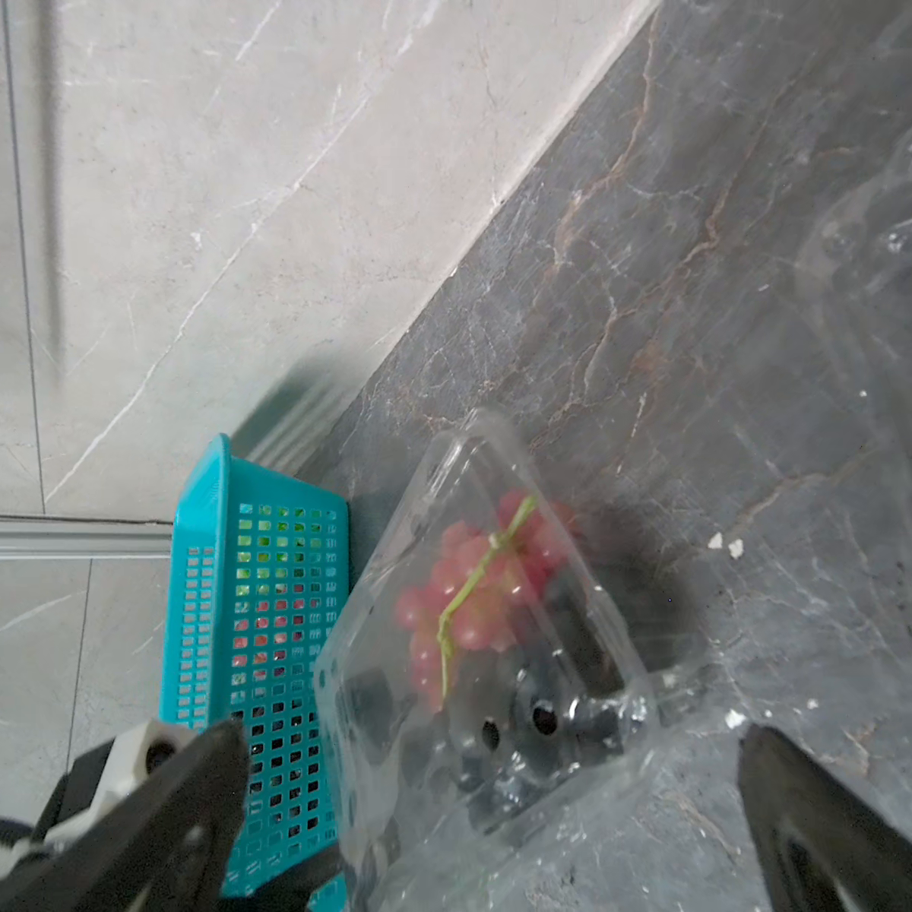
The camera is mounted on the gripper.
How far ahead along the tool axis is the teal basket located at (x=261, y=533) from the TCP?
23.7cm.
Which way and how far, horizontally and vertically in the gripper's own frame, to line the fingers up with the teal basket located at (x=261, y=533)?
Left by 17.1cm, down by 11.9cm.
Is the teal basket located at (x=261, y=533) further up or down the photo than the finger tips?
Up.
